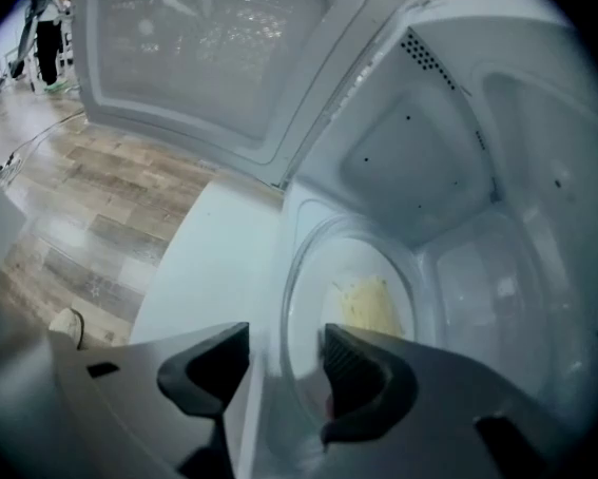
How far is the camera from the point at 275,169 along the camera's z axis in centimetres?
17.7

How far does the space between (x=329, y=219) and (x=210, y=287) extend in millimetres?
135

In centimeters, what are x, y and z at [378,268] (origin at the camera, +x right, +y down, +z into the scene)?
(9.4, 3.4, 17.7)

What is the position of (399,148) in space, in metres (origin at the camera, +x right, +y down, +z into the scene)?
(0.105, -0.095, 0.140)

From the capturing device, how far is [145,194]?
0.463 meters

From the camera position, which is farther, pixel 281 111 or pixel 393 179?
pixel 393 179

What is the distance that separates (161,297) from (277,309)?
102 mm

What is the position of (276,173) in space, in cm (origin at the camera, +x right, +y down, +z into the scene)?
(-2.6, -7.9, 18.2)

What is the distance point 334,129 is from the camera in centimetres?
12.8

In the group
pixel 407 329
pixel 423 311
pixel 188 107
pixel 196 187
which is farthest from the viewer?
pixel 196 187

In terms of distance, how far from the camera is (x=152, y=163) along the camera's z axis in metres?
0.517

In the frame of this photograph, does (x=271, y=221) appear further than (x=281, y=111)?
Yes

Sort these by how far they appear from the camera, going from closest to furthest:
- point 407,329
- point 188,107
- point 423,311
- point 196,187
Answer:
point 188,107, point 407,329, point 423,311, point 196,187

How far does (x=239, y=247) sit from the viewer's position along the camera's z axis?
0.157 metres

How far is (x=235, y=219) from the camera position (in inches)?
6.63

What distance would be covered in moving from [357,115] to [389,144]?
49 mm

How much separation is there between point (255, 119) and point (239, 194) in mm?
87

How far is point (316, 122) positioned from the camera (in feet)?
0.422

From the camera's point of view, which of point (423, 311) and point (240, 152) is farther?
point (423, 311)

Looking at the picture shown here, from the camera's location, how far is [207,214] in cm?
15.6

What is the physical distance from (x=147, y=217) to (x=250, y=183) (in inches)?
21.83

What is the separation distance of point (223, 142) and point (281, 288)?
6.62 inches

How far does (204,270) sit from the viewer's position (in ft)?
0.431
